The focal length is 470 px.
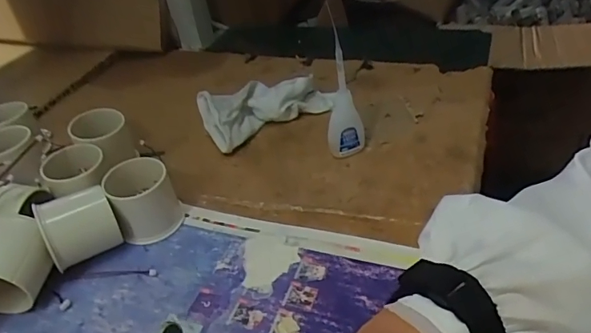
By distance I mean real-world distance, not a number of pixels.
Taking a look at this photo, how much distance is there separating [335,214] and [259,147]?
129mm

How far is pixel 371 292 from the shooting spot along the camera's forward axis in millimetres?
322

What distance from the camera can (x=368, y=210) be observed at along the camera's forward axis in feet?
1.259

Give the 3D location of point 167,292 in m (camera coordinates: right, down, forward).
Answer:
(-0.093, 0.092, 0.341)

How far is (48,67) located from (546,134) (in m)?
1.260

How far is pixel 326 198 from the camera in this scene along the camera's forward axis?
1.327 ft

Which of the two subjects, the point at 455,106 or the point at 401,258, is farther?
the point at 455,106

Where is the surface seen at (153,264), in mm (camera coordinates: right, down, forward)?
(-110, 76, 363)

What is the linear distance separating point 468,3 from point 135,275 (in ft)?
4.878

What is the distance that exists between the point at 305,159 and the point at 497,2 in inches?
54.37

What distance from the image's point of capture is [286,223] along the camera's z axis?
385 mm

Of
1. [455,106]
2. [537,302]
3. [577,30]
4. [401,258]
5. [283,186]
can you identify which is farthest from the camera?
[577,30]

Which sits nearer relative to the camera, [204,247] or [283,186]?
[204,247]

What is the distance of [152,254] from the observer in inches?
14.67

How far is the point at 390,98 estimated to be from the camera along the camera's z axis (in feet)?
1.704

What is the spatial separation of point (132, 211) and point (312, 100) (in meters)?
0.237

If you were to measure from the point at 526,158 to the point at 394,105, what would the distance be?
3.479 feet

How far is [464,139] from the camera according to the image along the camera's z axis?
1.469 ft

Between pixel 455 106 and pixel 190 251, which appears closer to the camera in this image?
pixel 190 251

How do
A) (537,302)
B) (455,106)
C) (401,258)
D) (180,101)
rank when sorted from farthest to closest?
(180,101) > (455,106) > (401,258) > (537,302)

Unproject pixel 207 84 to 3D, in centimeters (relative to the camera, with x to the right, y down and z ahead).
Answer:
(-11.5, -10.7, 61.2)

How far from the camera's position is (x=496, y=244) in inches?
10.27

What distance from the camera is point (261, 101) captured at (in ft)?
1.625
